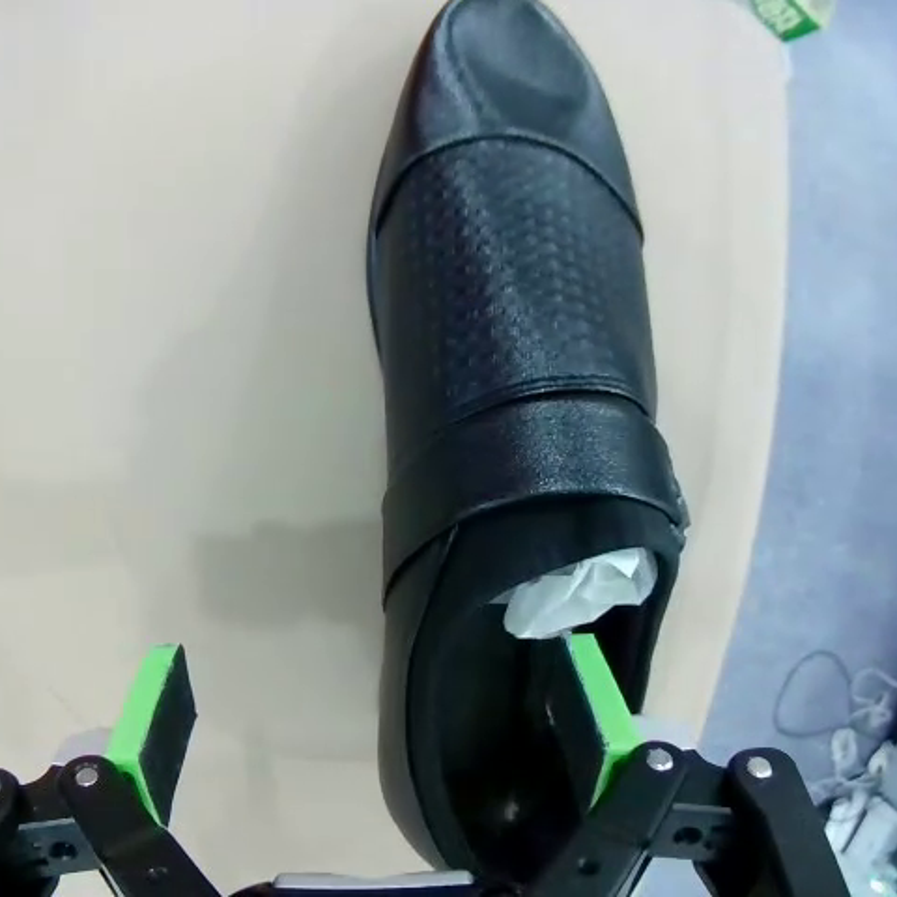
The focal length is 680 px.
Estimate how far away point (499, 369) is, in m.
0.145
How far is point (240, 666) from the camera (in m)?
0.229
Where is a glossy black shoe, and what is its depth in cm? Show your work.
Pixel: (505, 271)
Opposite edges: (390, 442), (660, 435)
Span in the image = √((660 − 390)² + (442 − 435)²) = 270 px
Real span ≈ 6.6 cm
Distance from the camera = focal length × real span ÷ span in the image = 680 × 6.6 ÷ 270 = 16.6 cm
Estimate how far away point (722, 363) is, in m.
0.225
